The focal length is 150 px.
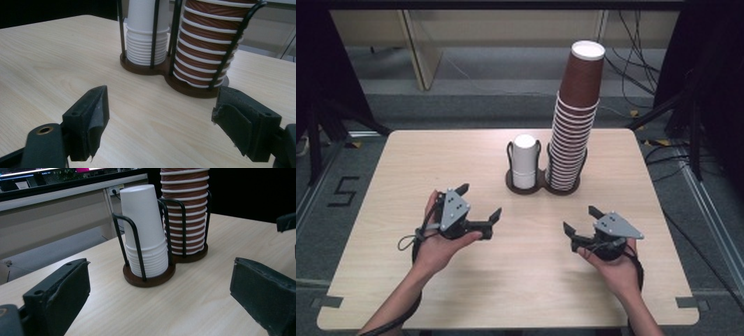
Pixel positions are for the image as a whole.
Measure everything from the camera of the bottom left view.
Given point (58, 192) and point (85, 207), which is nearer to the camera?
point (58, 192)

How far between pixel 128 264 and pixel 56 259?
1774mm

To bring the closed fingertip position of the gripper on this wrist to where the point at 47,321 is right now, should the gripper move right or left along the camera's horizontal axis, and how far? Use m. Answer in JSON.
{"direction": "left", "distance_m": 0.048}

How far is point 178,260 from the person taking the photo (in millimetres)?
315

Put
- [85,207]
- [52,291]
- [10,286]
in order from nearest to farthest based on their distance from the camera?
[52,291] < [10,286] < [85,207]

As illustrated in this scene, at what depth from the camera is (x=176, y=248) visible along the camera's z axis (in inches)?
12.41

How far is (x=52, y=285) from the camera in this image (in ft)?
0.203

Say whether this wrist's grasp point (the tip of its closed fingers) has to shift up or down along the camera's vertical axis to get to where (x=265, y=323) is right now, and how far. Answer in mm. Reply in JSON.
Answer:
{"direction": "down", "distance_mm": 24}

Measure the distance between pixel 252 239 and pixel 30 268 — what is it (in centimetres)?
203.4

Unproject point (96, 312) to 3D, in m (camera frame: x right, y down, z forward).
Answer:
(-0.081, 0.095, 0.238)

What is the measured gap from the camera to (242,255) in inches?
12.35

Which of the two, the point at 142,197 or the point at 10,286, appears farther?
the point at 10,286

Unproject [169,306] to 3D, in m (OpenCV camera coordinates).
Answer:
(0.032, 0.082, 0.230)

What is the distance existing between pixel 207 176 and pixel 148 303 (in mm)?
237

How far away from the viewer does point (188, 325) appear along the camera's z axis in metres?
0.199

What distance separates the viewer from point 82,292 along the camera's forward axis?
82 millimetres

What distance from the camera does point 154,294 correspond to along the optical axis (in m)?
0.254

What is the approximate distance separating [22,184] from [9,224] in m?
0.326

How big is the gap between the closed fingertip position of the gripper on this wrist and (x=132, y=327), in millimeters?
138

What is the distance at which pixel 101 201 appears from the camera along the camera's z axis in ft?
4.958

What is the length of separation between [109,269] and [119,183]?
1.386m

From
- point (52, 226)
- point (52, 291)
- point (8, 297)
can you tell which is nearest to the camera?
point (52, 291)

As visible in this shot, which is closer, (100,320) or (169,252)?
(100,320)

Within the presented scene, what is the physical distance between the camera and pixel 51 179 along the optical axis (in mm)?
1673

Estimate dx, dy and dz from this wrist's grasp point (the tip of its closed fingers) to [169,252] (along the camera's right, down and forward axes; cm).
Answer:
(3.2, -0.7, 17.1)

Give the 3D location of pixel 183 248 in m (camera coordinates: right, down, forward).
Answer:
(0.071, -0.008, 0.304)

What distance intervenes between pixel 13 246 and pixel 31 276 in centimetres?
120.0
